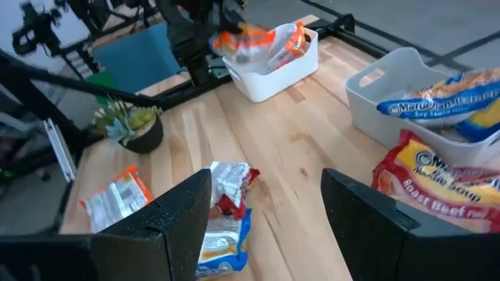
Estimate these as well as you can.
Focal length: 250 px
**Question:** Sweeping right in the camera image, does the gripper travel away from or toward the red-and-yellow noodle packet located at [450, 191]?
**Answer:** toward

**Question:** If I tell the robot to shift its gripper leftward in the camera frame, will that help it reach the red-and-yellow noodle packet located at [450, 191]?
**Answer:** no

